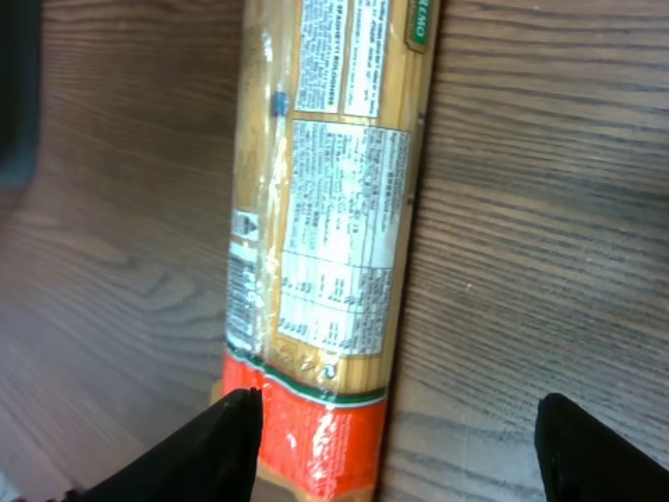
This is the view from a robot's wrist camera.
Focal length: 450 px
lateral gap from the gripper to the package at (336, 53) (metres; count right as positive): -0.022
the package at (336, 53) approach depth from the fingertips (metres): 0.093
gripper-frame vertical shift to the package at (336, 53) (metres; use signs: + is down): -0.068
